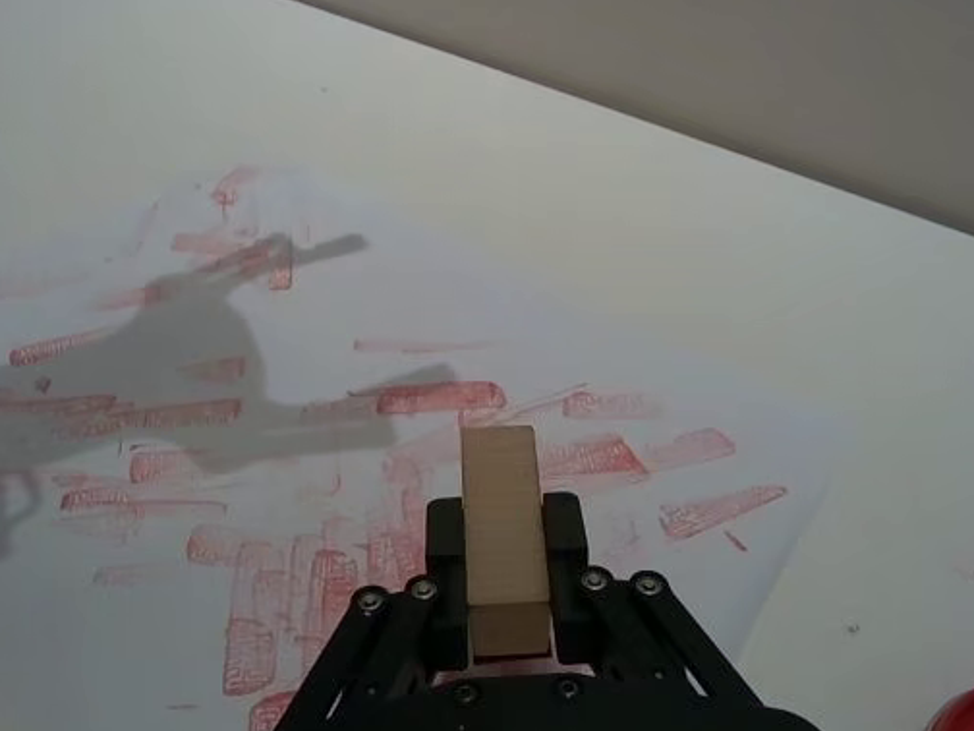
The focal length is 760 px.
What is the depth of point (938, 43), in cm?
31.2
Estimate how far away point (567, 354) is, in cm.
27.6
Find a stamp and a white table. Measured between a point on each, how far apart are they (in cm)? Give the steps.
Stamp: at (503, 540), depth ≈ 15.8 cm
White table: at (101, 33), depth ≈ 47.5 cm
Offset across the image ≈ 33.3 cm
Depth offset = 47.5 - 15.8 = 31.7 cm
Total distance = √(offset across the image² + depth offset²) = √(33.3² + 31.7²) = 46.0 cm
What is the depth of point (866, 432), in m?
0.26
